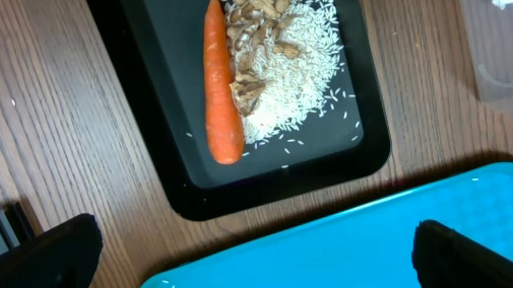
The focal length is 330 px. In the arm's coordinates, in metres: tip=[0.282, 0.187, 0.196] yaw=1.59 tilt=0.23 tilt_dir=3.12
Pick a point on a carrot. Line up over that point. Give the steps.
Carrot: pixel (223, 125)
Spot straight below the gripper: (255, 109)
Gap right in the picture ≈ -0.026 m
Gap up in the picture ≈ -0.012 m
Picture right, in the arm's axes = (cos(yaw), sin(yaw)) = (cos(1.59), sin(1.59)) = (-0.019, 1.000)
Picture up, in the arm's axes = (-sin(yaw), cos(yaw)) = (-1.000, -0.019)
Move = gap right * picture right + gap up * picture up = -0.026 * (-0.019, 1.000) + (-0.012) * (-1.000, -0.019) = (0.012, -0.026) m
Target = tip + move = (0.282, 0.187) + (0.012, -0.026) = (0.294, 0.161) m
Length of the move = sqrt(0.012^2 + (-0.026)^2) = 0.029 m
Lined up before moving (within 0.02 m)? 0.029 >= 0.02, so no
